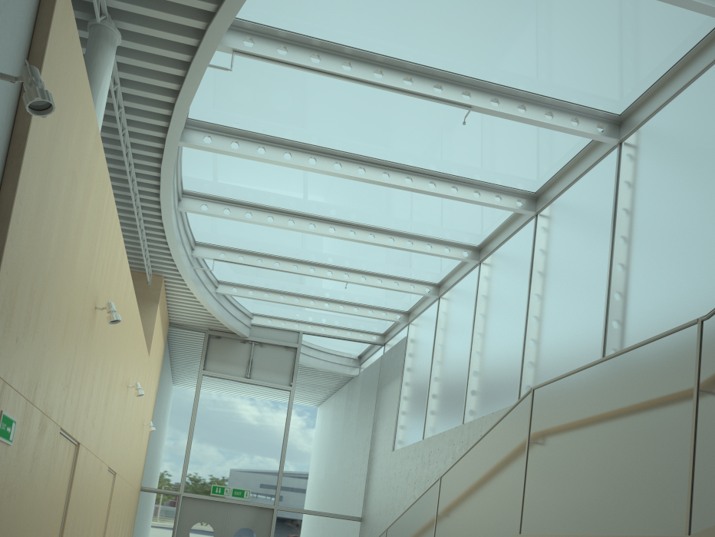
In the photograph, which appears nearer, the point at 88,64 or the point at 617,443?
the point at 617,443

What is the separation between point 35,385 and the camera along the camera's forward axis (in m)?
4.01

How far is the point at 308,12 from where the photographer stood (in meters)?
6.49

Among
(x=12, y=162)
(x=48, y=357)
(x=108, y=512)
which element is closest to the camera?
(x=12, y=162)

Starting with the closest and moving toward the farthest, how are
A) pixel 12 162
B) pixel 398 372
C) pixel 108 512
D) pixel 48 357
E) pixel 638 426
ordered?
1. pixel 638 426
2. pixel 12 162
3. pixel 48 357
4. pixel 108 512
5. pixel 398 372

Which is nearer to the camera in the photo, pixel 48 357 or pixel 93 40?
pixel 48 357

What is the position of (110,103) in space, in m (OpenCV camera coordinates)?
(-2.40, -1.52, 7.14)

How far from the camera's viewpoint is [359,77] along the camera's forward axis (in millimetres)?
6841

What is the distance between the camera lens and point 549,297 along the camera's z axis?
7977 millimetres

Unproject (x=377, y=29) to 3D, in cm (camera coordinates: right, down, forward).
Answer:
(18, -199, 661)

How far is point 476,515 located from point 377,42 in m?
4.35

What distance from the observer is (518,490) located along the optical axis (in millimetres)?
4188

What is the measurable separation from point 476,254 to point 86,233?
6720mm

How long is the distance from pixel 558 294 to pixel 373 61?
3.17 meters

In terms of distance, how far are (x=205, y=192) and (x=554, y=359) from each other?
5225 mm

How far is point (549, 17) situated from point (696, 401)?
4297 mm

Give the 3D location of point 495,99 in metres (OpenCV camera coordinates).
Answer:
(1.37, -1.59, 7.24)

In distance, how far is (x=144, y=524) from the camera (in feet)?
40.7

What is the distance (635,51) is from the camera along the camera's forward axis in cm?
660

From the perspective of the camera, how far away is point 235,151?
26.9 feet

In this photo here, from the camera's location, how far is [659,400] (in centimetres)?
314

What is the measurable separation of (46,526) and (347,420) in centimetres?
985

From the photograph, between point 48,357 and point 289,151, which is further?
point 289,151
